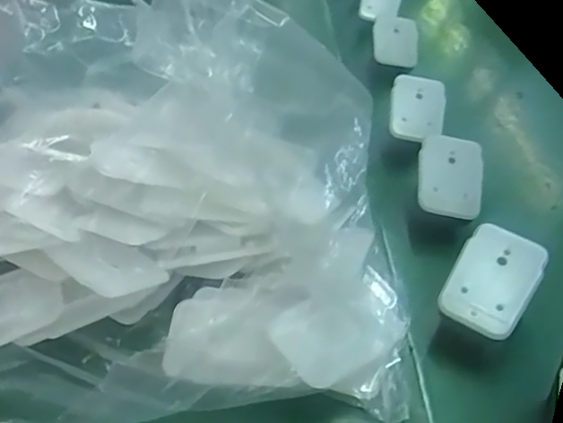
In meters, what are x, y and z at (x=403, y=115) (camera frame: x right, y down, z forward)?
(0.094, -0.074, 0.464)

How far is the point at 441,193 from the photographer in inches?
15.44

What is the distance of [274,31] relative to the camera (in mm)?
291

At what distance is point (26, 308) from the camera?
30.3cm

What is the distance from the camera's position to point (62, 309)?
0.303 metres

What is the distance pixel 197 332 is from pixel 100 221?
0.082m

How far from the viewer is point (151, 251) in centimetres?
32.7

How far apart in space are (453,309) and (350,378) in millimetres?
74

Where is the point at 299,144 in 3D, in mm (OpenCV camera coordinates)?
(11, -40, 364)

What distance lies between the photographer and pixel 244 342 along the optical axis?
0.293 m

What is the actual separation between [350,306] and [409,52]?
380 mm

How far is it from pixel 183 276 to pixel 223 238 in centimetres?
3.0

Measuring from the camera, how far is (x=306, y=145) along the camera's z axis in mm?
363

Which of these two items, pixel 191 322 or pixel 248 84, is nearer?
pixel 191 322

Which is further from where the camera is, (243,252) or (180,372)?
(243,252)

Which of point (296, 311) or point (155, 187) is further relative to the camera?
point (155, 187)

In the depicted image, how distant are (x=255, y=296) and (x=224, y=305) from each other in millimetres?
16

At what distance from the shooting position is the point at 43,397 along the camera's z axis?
26.6 cm

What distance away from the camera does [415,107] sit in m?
0.466

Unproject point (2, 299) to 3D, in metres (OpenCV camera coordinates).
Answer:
(-0.141, 0.045, 0.303)

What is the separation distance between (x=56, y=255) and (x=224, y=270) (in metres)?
0.086
